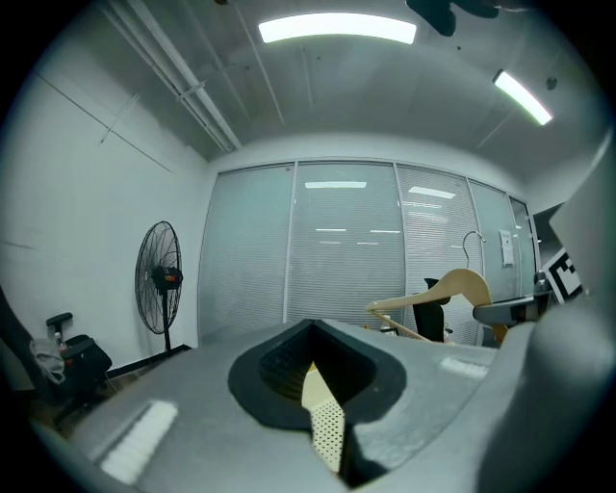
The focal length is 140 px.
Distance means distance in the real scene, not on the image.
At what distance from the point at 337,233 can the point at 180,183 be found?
1803 mm

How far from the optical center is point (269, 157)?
147.7 cm

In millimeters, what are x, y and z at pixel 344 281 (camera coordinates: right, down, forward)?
(291, 284, 1185)

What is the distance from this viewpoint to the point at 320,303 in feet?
3.87

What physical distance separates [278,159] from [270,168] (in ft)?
0.46

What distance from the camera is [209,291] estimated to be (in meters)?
1.33

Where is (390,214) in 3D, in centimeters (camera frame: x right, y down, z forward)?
(74.4, -31.1, 121.9)

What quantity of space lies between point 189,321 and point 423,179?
2945mm

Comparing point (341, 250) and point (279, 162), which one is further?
point (279, 162)

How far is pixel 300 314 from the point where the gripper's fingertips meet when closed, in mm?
1198

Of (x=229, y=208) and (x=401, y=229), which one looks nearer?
(x=401, y=229)

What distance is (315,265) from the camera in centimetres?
123.8

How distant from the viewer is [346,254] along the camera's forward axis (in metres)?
1.22

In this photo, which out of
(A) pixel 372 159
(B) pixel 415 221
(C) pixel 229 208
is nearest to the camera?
(B) pixel 415 221

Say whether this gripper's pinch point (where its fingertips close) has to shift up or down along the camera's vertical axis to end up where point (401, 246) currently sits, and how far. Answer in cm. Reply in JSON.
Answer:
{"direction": "up", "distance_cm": 6.2}

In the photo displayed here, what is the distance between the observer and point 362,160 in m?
1.31

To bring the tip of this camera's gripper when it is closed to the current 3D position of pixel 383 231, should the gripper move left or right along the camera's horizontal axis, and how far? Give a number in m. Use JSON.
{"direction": "right", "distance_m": 0.650}

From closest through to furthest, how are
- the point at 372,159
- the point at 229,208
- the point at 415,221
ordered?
the point at 415,221 < the point at 372,159 < the point at 229,208

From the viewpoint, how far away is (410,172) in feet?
4.10

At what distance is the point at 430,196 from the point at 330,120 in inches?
57.89

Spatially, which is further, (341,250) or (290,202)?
(290,202)

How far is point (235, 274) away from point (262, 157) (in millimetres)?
1345

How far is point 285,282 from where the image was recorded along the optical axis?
1.24 metres

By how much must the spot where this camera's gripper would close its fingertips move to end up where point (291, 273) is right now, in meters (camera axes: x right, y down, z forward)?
(-0.168, 0.175, 1.142)

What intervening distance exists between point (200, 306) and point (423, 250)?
232.2cm

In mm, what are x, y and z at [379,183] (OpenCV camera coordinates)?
(690, -635, 1278)

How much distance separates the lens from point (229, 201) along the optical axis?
1464 millimetres
